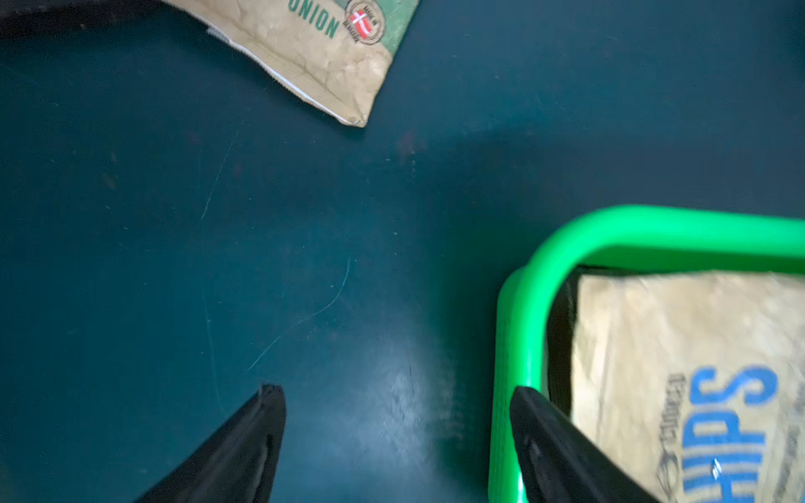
Which vertical way does the arm shift, in its camera's picture, to aim straight at the bright green basket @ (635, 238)?
up
Looking at the image, is the bright green basket situated on the gripper's left or right?
right
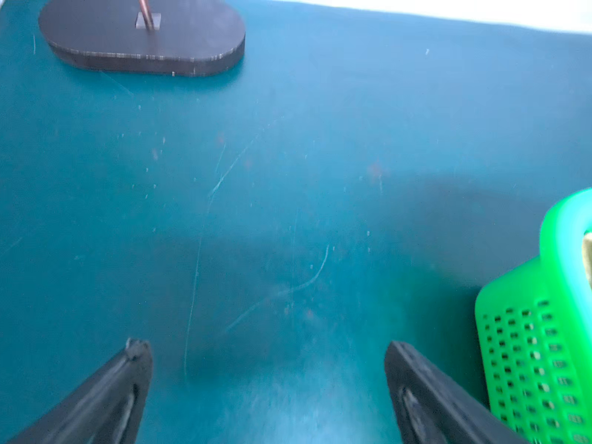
Which vertical way does the arm shift, in its camera's picture, to aim straight at the bright green basket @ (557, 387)?
down
Looking at the image, is the bright green basket situated on the gripper's left or right?
right
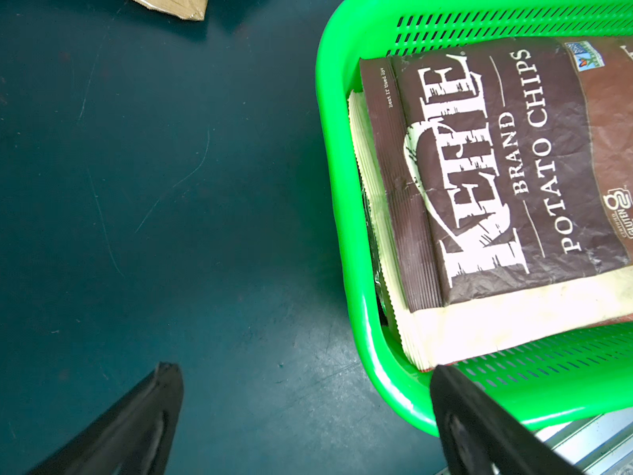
Looking at the image, is the green basket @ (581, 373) situated on the gripper's left or right?
right
